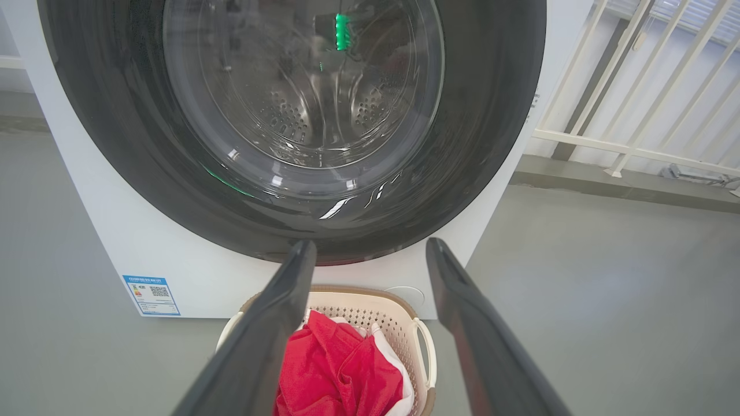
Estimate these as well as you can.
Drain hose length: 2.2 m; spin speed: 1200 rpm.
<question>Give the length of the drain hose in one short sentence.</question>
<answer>The drain hose is 2.2 m long.</answer>
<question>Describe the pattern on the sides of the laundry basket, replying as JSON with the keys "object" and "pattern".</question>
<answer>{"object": "laundry basket", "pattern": "rows of small holes"}</answer>
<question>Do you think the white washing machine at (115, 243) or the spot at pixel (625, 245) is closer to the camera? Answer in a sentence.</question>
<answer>The nearer one is the white washing machine at (115, 243).</answer>
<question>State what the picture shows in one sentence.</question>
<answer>The picture shows a gripper's view of a front-loading washing machine with a basket of laundry on the floor in front of it.</answer>
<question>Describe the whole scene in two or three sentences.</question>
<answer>A white front-loading washing machine with a large dark round door stands on a smooth grey floor, with a basket of red and white laundry in front of it. Two dark gripper fingers reach in from the bottom of the view. A pale metal railing runs along the right side of the background.</answer>
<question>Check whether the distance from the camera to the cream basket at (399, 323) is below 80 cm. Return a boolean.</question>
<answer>true</answer>
